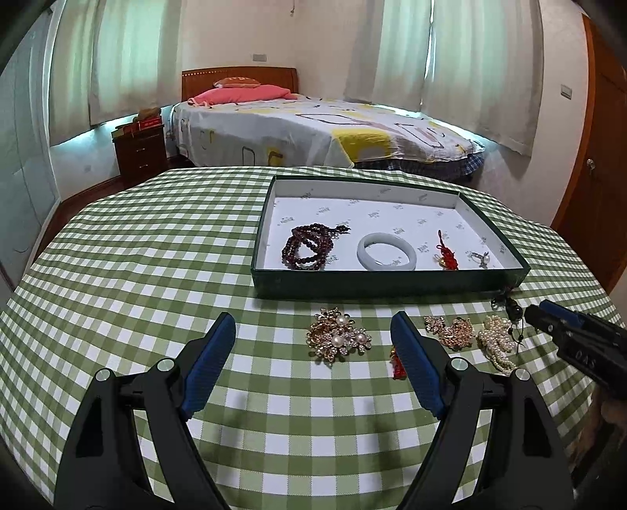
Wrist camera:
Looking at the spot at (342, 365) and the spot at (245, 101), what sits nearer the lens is the spot at (342, 365).
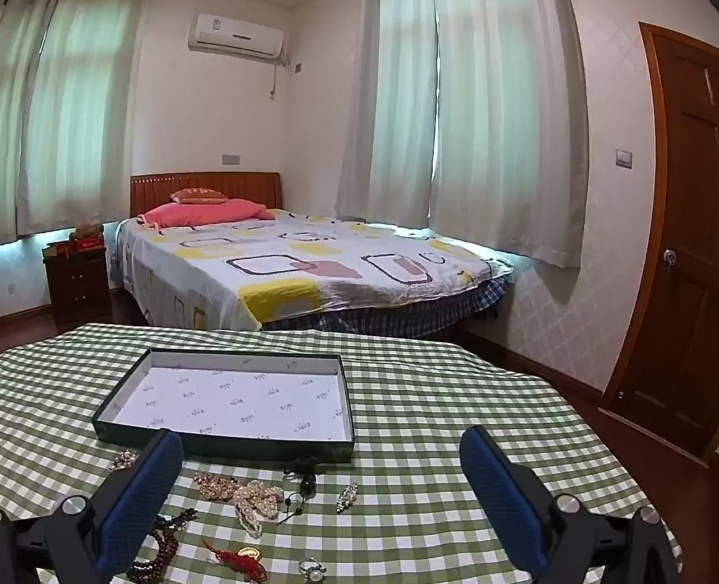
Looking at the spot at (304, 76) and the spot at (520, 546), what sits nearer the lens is the spot at (520, 546).
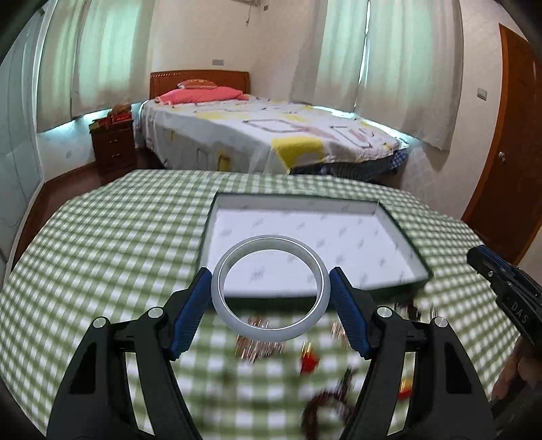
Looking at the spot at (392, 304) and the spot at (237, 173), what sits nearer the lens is the spot at (392, 304).
